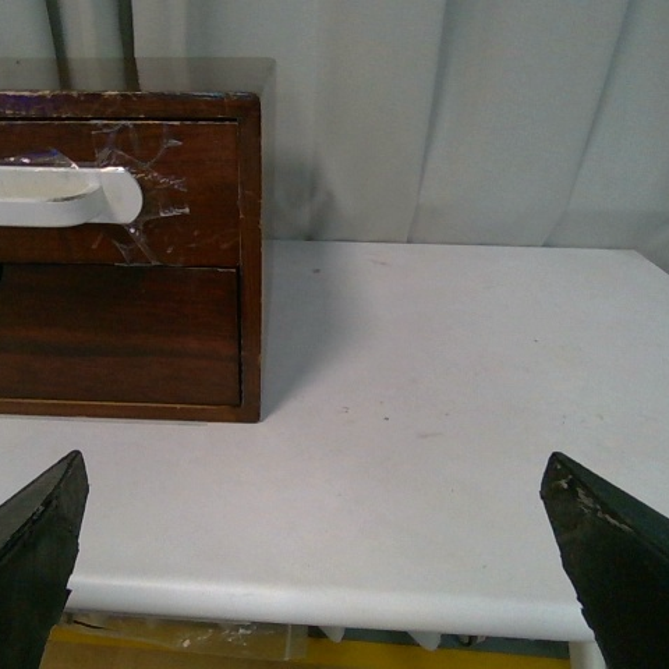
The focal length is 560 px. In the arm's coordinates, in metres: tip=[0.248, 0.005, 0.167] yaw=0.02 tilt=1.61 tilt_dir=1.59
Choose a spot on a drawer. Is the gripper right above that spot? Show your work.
Drawer: at (190, 159)
Where the gripper would land: below the image
Offset right in the image ≈ -0.045 m
Offset up in the image ≈ 0.224 m
Image right, in the arm's axes = (cos(yaw), sin(yaw)) = (cos(0.02), sin(0.02)) = (1.000, 0.020)
Image up, in the arm's axes = (-sin(yaw), cos(yaw)) = (-0.020, 1.000)
Move = offset right · image right + offset up · image up = -0.045 · (1.000, 0.020) + 0.224 · (-0.020, 1.000) = (-0.049, 0.223) m
New position = tip + move = (0.248, 0.005) + (-0.049, 0.223) = (0.199, 0.228) m
Length of the move = √((-0.049)² + 0.223²) = 0.228 m
Lined up (within 0.02 m)? 0.228 ≥ 0.02, so no
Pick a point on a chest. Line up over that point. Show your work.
Chest: at (119, 335)
Where the gripper would land: below the image
Offset right in the image ≈ -0.099 m
Offset up in the image ≈ 0.236 m
Image right, in the arm's axes = (cos(yaw), sin(yaw)) = (cos(0.02), sin(0.02)) = (1.000, 0.020)
Image up, in the arm's axes = (-sin(yaw), cos(yaw)) = (-0.020, 1.000)
Move = offset right · image right + offset up · image up = -0.099 · (1.000, 0.020) + 0.236 · (-0.020, 1.000) = (-0.104, 0.234) m
New position = tip + move = (0.248, 0.005) + (-0.104, 0.234) = (0.144, 0.239) m
Length of the move = √((-0.104)² + 0.234²) = 0.256 m
Lined up already (within 0.02 m)? 0.256 ≥ 0.02, so no
